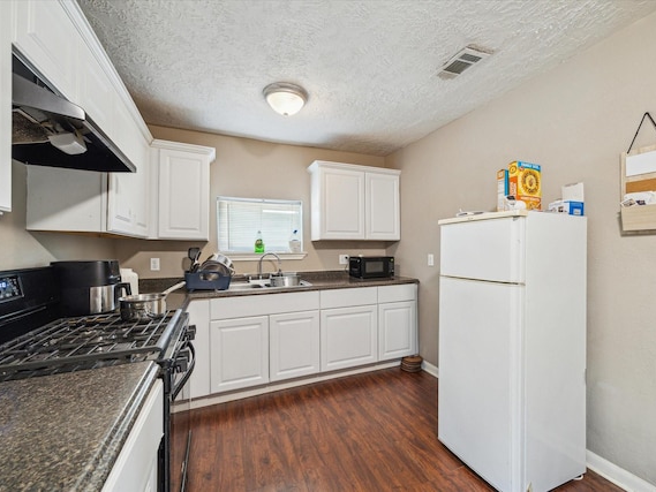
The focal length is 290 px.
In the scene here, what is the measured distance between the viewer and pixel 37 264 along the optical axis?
149 cm

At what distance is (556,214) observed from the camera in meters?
1.49

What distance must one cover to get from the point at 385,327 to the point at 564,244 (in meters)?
1.77

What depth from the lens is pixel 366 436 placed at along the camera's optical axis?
75.1 inches

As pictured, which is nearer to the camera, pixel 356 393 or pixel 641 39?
pixel 641 39

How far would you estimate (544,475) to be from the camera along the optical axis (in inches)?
55.8

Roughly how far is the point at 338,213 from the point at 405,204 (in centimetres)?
82

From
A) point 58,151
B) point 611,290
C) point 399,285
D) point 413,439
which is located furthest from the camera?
point 399,285

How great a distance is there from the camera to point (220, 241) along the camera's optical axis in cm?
302

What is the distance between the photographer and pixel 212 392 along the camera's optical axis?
228cm

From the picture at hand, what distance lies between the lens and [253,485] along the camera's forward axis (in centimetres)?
154

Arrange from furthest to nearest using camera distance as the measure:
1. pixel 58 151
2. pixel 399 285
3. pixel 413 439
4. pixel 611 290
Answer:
pixel 399 285 → pixel 413 439 → pixel 611 290 → pixel 58 151

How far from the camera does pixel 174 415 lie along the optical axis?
4.14ft

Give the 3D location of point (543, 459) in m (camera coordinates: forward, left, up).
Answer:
(1.41, -1.09, -1.07)

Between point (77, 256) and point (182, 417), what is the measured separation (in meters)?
1.26

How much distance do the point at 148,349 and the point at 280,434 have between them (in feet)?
4.38

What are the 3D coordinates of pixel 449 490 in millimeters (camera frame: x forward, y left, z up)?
(1480, -635, -1275)

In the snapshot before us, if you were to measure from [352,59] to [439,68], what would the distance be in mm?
590

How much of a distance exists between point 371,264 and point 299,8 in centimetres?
228

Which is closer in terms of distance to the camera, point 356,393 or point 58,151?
point 58,151

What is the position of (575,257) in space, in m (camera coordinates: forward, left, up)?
(1.55, -1.37, -0.06)

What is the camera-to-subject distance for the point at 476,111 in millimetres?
2420

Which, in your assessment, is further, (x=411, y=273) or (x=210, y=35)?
(x=411, y=273)
